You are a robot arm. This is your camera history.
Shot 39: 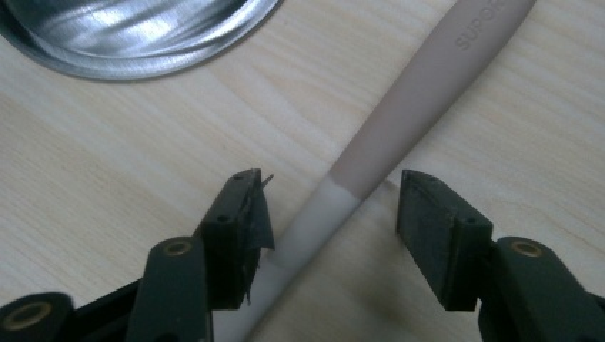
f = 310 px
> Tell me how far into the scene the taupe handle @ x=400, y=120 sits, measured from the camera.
10.8 cm
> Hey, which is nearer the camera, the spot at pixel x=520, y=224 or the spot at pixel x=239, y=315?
The spot at pixel x=239, y=315
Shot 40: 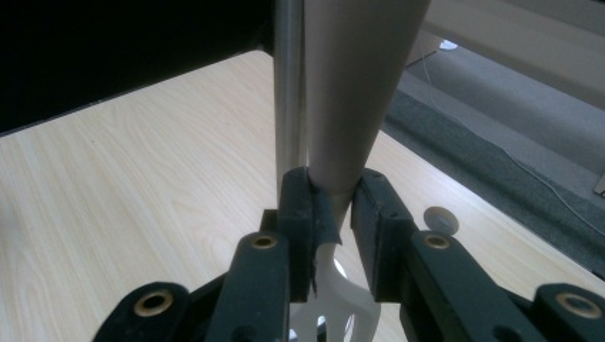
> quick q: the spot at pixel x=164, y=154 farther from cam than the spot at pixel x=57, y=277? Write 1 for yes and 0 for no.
1
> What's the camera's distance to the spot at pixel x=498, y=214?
45.9 cm
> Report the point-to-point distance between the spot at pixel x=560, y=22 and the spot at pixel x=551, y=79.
23.0 cm
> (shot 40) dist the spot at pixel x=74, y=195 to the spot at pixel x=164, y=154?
13.0 cm
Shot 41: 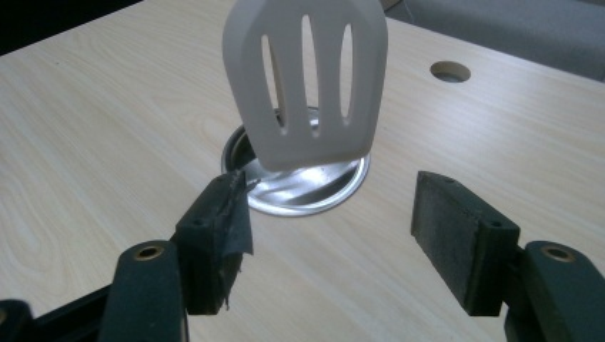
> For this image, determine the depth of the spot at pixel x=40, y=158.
32.6 cm
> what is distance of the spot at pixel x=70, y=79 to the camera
41.7 cm
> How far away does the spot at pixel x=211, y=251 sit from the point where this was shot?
6.9 cm
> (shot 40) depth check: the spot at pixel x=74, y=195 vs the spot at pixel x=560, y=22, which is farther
The spot at pixel x=560, y=22
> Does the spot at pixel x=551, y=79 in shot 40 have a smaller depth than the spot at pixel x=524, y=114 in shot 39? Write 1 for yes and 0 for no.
0
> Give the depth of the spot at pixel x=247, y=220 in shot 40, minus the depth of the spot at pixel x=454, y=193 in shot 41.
33.6 cm
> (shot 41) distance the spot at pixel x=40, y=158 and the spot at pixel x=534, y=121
53.1 cm
